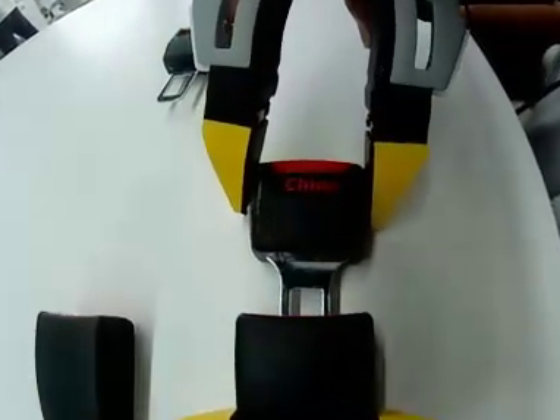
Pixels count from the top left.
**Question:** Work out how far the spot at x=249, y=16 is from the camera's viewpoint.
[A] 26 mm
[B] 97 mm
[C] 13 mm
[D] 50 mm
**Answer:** [B]

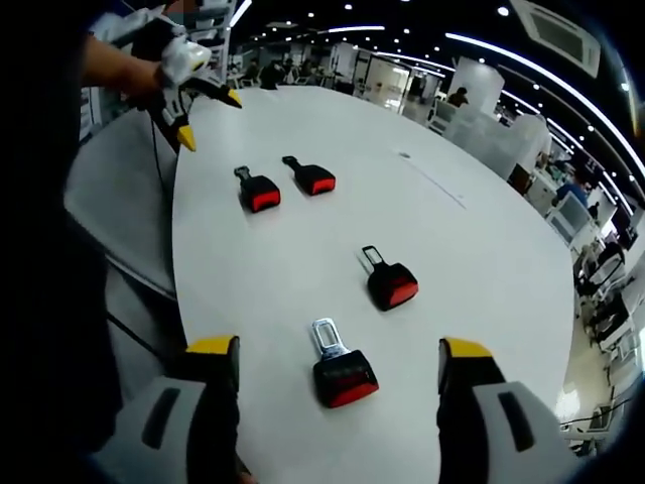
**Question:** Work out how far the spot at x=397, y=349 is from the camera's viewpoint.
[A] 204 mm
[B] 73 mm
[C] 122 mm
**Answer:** [A]

